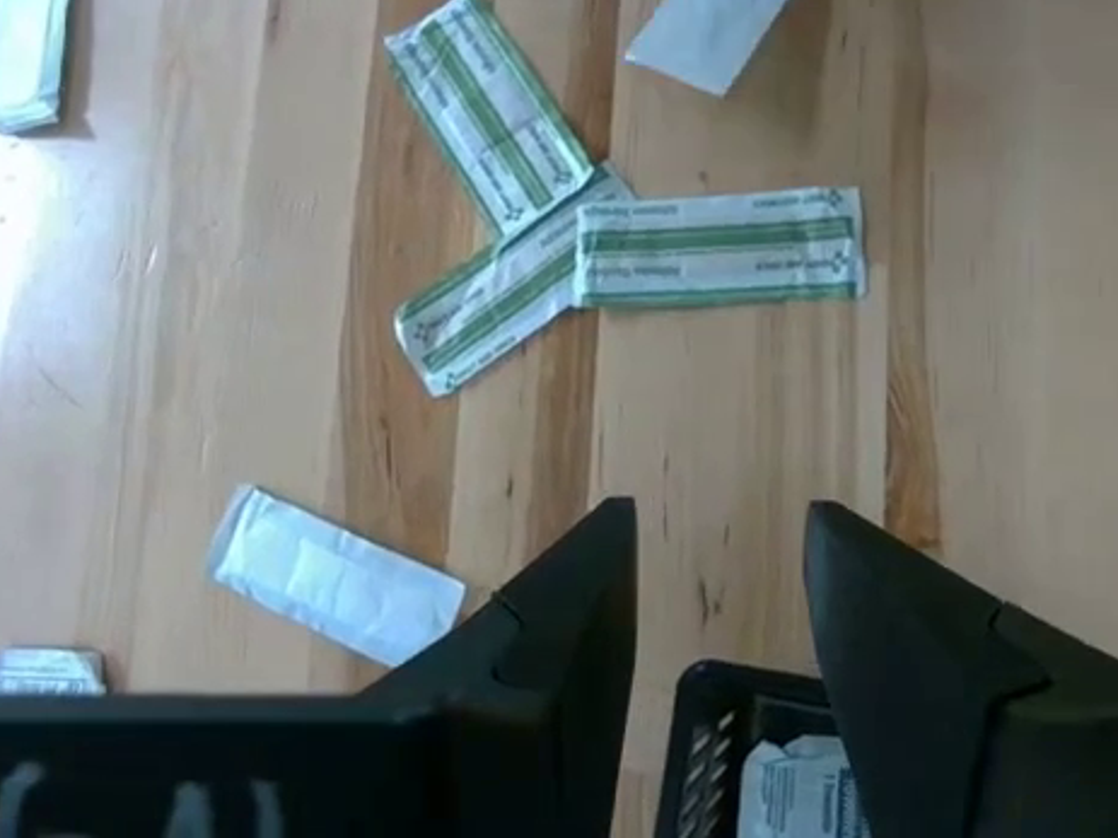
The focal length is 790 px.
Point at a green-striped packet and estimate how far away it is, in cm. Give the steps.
Pixel: (491, 114)
Edge pixels: (439, 143), (539, 80)
Size in the image = sqrt((539 - 439)^2 + (143 - 80)^2) = 118 px
Real size: about 4.0 cm
Distance = focal length * real size / size in the image = 790 * 4.0 / 118 = 26.8 cm
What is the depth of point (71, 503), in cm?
27.0
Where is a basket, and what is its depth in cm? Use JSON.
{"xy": [747, 706], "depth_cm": 22.2}
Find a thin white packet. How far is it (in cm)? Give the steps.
Pixel: (293, 561)
Edge pixels: (311, 628), (354, 534)
Size in the image = sqrt((354 - 311)^2 + (628 - 534)^2) = 103 px
Real size: about 3.3 cm
Distance = focal length * real size / size in the image = 790 * 3.3 / 103 = 25.3 cm
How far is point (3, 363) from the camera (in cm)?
28.2
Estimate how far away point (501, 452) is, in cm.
24.7
